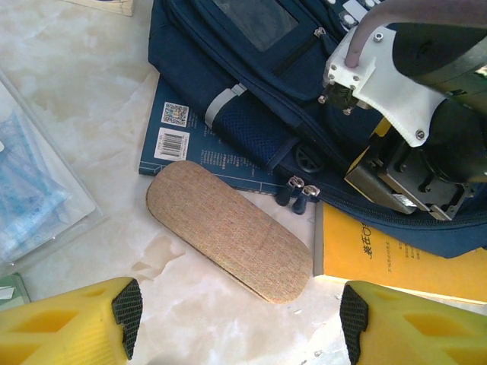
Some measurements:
Input: A curtain is raised over the photo from its bottom edge. Which of the barcoded dark blue book located at (178, 136) or the yellow book located at (352, 251) gets covered first?
Output: the yellow book
Input: If the image were rotated by 180 degrees, would the yellow book located at (352, 251) lie to the right or left of the barcoded dark blue book located at (178, 136)?
Output: left
Input: To push the yellow book located at (352, 251) off the nearer of the photo's left and right edges, which side of it do I poke, right or left?
Output: left
